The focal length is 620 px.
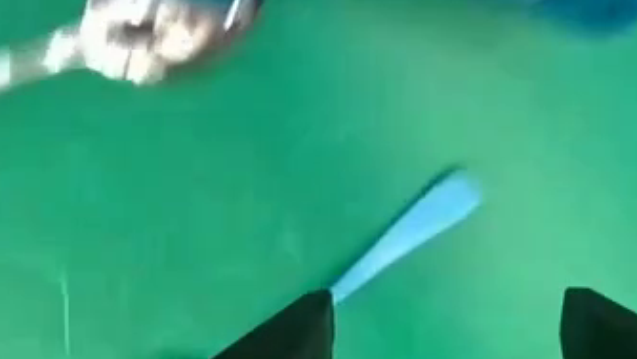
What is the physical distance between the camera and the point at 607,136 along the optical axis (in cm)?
24.1

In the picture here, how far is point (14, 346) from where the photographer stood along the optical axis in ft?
0.776

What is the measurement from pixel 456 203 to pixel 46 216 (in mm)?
150

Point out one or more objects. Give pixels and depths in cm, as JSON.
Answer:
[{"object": "blue-handled spoon", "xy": [405, 235], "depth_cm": 24.4}]

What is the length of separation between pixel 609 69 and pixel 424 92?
0.075 metres

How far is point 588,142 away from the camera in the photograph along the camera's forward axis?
241mm

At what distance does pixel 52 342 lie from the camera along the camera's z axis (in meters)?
0.238

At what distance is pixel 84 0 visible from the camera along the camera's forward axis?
20.2 cm

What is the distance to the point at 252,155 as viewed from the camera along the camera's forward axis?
0.743ft

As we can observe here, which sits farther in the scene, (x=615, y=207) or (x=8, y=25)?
(x=615, y=207)

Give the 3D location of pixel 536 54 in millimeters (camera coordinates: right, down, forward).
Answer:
(82, -47, 226)

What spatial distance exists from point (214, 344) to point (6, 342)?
7.4 centimetres

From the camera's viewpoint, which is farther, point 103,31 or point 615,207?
point 615,207

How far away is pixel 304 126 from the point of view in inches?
8.88

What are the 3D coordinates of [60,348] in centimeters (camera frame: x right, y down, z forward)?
(-9.6, 6.4, 23.9)

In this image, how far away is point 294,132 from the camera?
8.89 inches

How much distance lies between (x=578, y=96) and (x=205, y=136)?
0.143m
